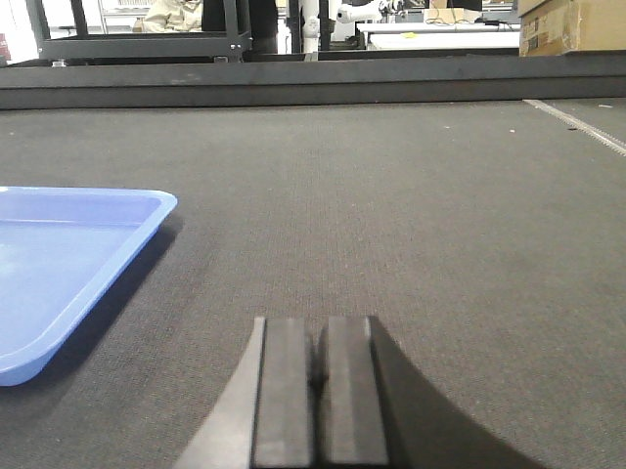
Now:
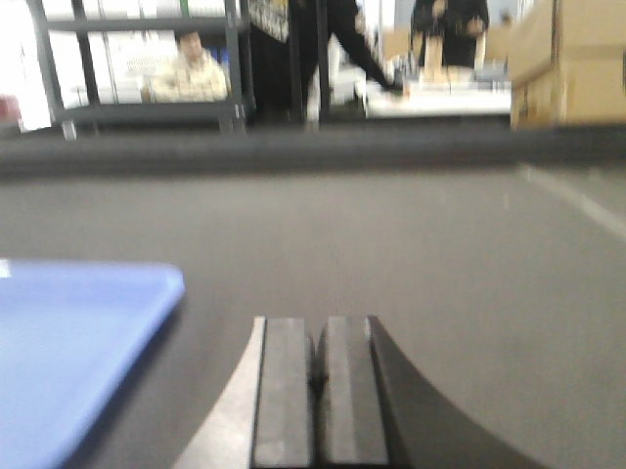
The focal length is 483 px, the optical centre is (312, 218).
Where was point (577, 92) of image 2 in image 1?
[592, 15]
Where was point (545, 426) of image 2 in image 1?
[549, 338]
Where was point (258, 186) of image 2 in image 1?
[255, 117]
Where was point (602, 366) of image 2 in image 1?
[609, 283]
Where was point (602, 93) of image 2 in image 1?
[617, 16]
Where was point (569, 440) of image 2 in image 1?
[574, 351]
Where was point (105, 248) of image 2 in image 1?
[95, 176]
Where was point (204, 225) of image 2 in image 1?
[199, 154]
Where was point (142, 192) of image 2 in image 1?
[134, 123]
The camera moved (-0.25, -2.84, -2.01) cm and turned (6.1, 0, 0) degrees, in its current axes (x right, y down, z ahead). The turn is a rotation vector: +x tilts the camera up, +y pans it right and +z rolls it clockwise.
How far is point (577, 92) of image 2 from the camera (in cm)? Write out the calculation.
Same point in image 1: (592, 15)
Lens distortion: small
Without the rotation = (592, 15) rotated by (-6.1, 0, 0) degrees = (581, 73)
Disparity in y = 73 - 92 = -19 px
Pixels from centre = 73 - 218 = -145 px
Depth = (focal length * move down - pixels from centre * move ahead) / disparity = (483 * (-2.84) - (-145) * (-2.01)) / (-19) = (-1371.72 - 291.45) / (-19) = -1663.17 / (-19) = 87.5 cm
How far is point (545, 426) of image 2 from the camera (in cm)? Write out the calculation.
Same point in image 1: (549, 338)
Lens distortion: small
Without the rotation = (549, 338) rotated by (-6.1, 0, 0) degrees = (557, 394)
Disparity in y = 394 - 426 = -32 px
Pixels from centre = 394 - 218 = 176 px
Depth = (focal length * move down - pixels from centre * move ahead) / disparity = (483 * (-2.84) - 176 * (-2.01)) / (-32) = (-1371.72 - (-353.76)) / (-32) = -1017.96 / (-32) = 31.8 cm
